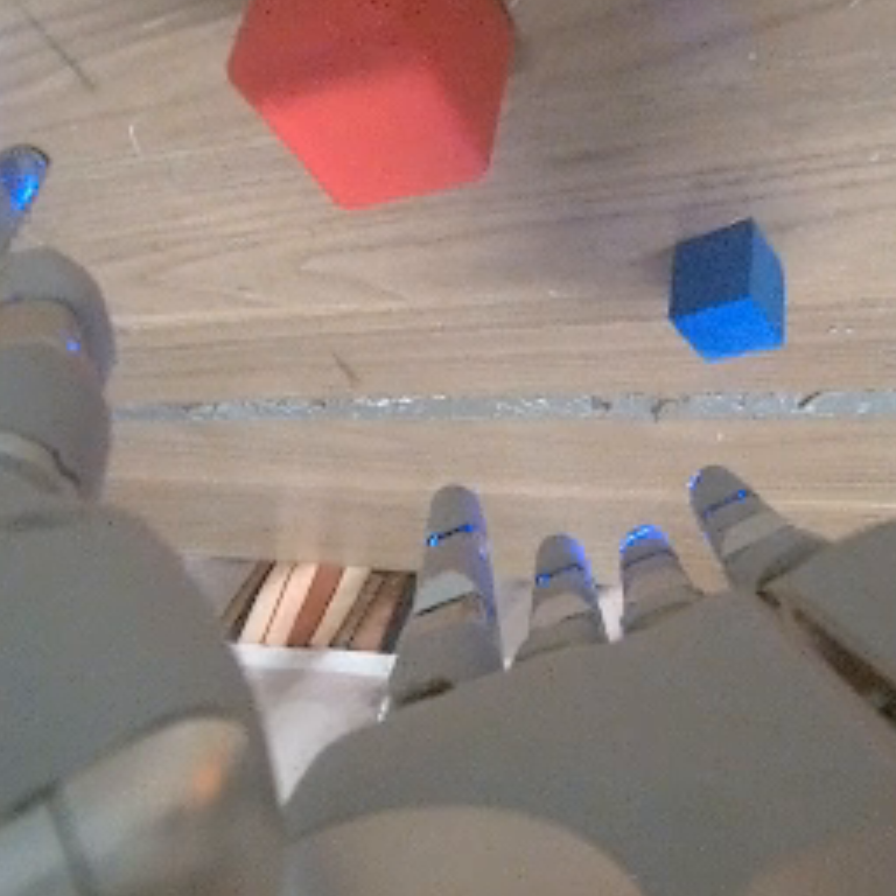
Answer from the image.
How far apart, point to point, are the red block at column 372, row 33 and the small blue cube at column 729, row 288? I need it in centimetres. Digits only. 11.7
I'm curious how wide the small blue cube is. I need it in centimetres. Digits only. 3.5
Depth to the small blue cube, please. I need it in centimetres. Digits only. 21.5
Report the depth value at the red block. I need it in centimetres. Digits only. 13.7
